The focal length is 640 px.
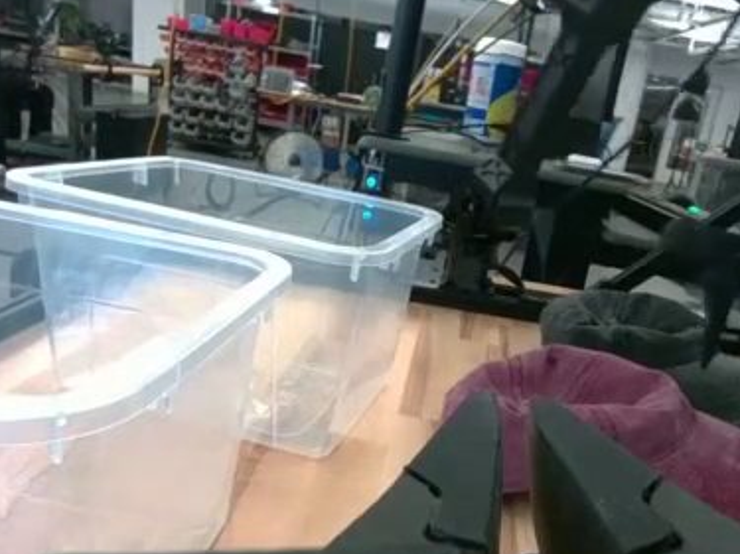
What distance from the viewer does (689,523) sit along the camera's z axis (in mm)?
59

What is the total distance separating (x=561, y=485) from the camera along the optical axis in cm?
7.8

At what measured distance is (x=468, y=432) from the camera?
8.6 centimetres

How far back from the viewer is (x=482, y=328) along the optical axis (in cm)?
73.6

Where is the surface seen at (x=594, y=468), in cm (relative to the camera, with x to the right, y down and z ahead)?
(2.7, 2.3, 7.3)

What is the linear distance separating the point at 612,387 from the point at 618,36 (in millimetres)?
351

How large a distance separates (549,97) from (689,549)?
0.64 meters

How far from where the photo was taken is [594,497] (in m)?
0.07

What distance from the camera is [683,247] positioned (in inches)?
19.20

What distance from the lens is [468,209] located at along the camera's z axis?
0.75 meters

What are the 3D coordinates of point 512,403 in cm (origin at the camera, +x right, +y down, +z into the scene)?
(10.7, 9.5, 46.5)

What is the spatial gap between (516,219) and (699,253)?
0.28 m

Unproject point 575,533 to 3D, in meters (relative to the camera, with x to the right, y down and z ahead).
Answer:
(0.025, 0.031, 0.073)

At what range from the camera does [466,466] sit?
74mm

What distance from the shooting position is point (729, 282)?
45.5cm
